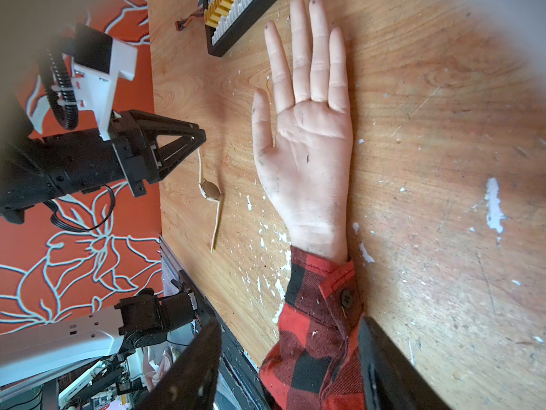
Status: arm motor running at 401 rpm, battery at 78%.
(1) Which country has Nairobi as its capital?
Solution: Nairobi is the capital of Kenya.
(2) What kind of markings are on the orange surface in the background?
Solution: Pale branching, curving lines
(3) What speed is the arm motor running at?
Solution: The arm motor is running at 401 rpm.
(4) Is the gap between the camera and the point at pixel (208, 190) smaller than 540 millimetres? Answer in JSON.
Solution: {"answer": true}
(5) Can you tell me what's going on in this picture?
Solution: A hand and forearm lie palm up on a worn wooden table, with black robot grippers nearby and an orange patterned surface behind.
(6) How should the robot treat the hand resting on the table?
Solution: Gently, without squeezing it
